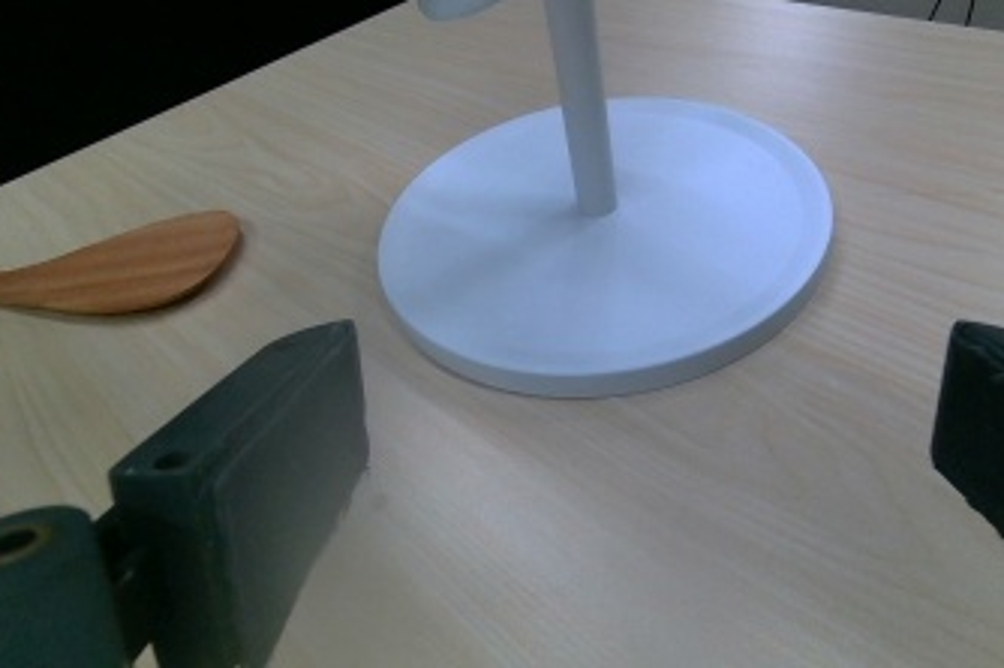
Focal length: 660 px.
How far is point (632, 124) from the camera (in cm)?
35.8
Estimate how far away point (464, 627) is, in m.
0.18
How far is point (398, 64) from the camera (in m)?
0.49
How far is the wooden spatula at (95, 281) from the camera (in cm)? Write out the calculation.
True size ≈ 12.0 cm
Endpoints: (4, 306), (239, 243)
Size in pixels = √((239 - 4)² + (306 - 243)²) = 243 px
Distance from the camera = focal length · true size / size in pixels = 660 · 12.0 / 243 = 32.6 cm
